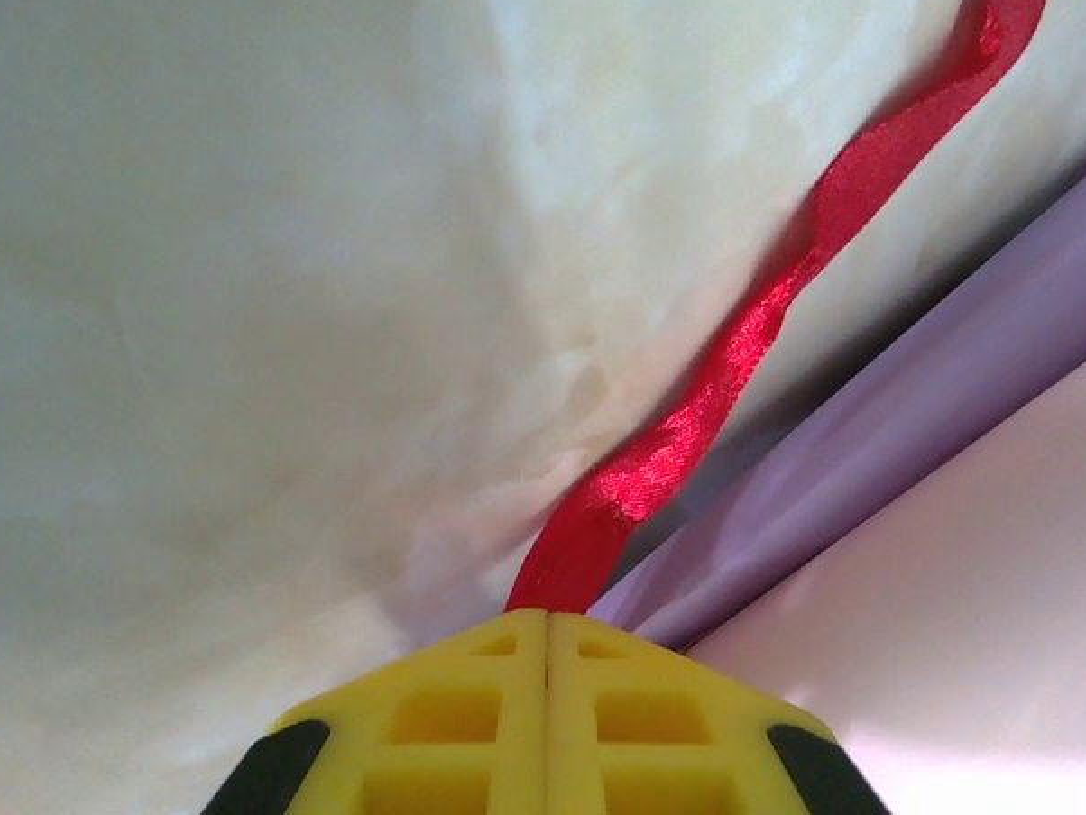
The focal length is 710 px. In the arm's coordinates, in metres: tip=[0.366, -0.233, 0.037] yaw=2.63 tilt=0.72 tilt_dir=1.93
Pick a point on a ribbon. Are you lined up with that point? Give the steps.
Ribbon: at (735, 356)
Spot straight below the gripper: (469, 529)
Gap right in the image ≈ 0.045 m
Gap up in the image ≈ 0.013 m
Image right, in the arm's axes = (cos(yaw), sin(yaw)) = (cos(2.63), sin(2.63)) = (-0.872, 0.490)
Image up, in the arm's axes = (-sin(yaw), cos(yaw)) = (-0.490, -0.872)
Move = gap right * image right + gap up * image up = 0.045 * (-0.872, 0.490) + 0.013 * (-0.490, -0.872) = (-0.046, 0.011) m
New position = tip + move = (0.366, -0.233) + (-0.046, 0.011) = (0.320, -0.222) m
Distance to move = sqrt((-0.046)^2 + 0.011^2) = 0.047 m
Lined up (within 0.02 m)? 0.047 >= 0.02, so no
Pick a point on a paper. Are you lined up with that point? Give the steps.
Paper: at (915, 384)
Spot straight below the gripper: (469, 529)
Gap right in the image ≈ 0.076 m
Gap up in the image ≈ 0.001 m
Image right, in the arm's axes = (cos(yaw), sin(yaw)) = (cos(2.63), sin(2.63)) = (-0.872, 0.490)
Image up, in the arm's axes = (-sin(yaw), cos(yaw)) = (-0.490, -0.872)
Move = gap right * image right + gap up * image up = 0.076 * (-0.872, 0.490) + 0.001 * (-0.490, -0.872) = (-0.067, 0.036) m
New position = tip + move = (0.366, -0.233) + (-0.067, 0.036) = (0.299, -0.197) m
Distance to move = sqrt((-0.067)^2 + 0.036^2) = 0.076 m
Lined up (within 0.02 m)? 0.076 >= 0.02, so no
